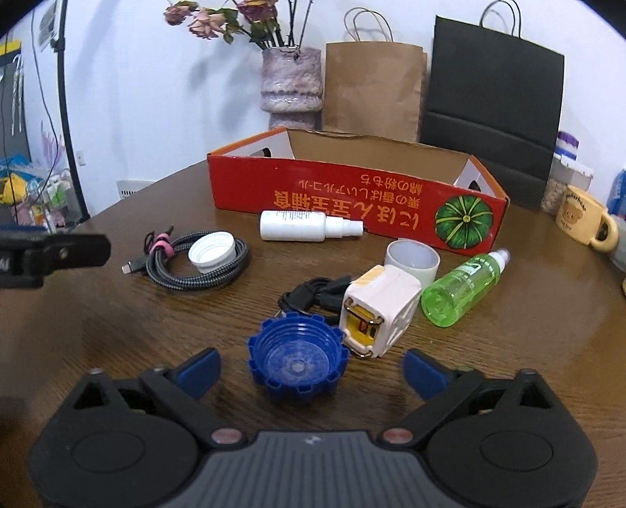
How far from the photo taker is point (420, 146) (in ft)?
1.35

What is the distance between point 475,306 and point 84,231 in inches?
18.63

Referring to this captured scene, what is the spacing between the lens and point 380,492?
40mm

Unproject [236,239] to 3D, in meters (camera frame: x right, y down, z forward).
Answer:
(-0.070, -0.039, 0.257)

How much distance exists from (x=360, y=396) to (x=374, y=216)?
0.19 metres

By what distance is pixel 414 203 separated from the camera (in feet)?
0.85

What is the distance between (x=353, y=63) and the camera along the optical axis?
1.514ft

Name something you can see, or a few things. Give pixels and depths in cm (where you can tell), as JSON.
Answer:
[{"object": "white cap", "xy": [212, 251], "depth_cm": 23.1}, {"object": "open red cardboard box", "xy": [352, 203], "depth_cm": 28.1}, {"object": "blue cap", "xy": [298, 360], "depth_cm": 15.1}, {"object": "white spray bottle", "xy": [305, 226], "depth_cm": 26.3}, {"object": "white charger", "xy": [378, 313], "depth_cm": 15.2}, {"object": "white cup", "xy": [413, 260]}]

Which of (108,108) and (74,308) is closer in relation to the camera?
(74,308)

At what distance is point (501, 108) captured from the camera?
0.36m

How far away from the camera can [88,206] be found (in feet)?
4.12

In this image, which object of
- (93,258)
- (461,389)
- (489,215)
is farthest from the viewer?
(489,215)

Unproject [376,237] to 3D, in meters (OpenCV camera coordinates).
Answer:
(0.064, -0.046, 0.291)

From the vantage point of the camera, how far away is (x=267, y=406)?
14.6 cm

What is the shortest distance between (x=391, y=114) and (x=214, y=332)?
0.51 m

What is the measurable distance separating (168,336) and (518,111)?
1.918ft

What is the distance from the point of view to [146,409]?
2.94 inches
